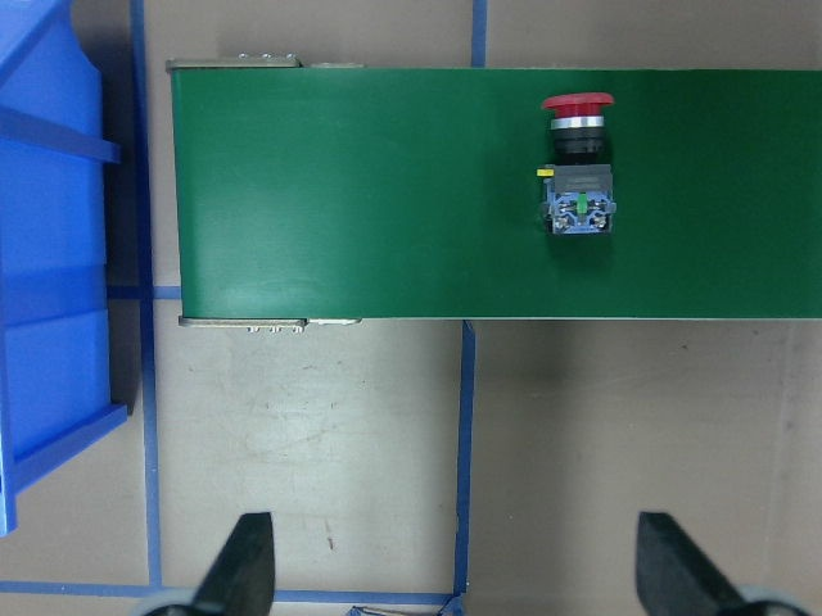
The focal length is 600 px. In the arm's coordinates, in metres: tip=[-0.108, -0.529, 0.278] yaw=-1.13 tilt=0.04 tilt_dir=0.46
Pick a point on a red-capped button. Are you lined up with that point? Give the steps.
Red-capped button: pixel (586, 103)
Where the gripper would land: (434, 358)
Offset right in the picture ≈ 0.089 m
Offset up in the picture ≈ 0.160 m
Picture right, in the arm's axes = (cos(yaw), sin(yaw)) = (cos(-1.13), sin(-1.13)) = (0.427, -0.904)
Picture up, in the arm's axes = (-sin(yaw), cos(yaw)) = (0.904, 0.427)
Move = offset right * picture right + offset up * picture up = 0.089 * (0.427, -0.904) + 0.160 * (0.904, 0.427) = (0.183, -0.012) m
New position = tip + move = (-0.108, -0.529) + (0.183, -0.012) = (0.075, -0.541) m
Length of the move = sqrt(0.183^2 + (-0.012)^2) = 0.183 m
Lined up (within 0.02 m)? 0.183 >= 0.02, so no
